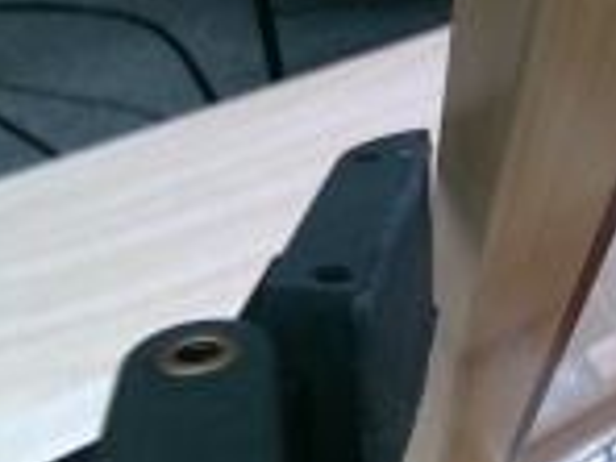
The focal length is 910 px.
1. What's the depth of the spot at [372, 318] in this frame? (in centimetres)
7.6 cm.
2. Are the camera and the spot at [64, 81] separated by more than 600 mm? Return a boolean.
True
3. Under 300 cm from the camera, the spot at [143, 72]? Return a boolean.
True
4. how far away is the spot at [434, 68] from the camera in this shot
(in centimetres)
45.0 cm.
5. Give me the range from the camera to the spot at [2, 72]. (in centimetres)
146.7 cm.
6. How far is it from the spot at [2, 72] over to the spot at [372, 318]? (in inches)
58.3 in.
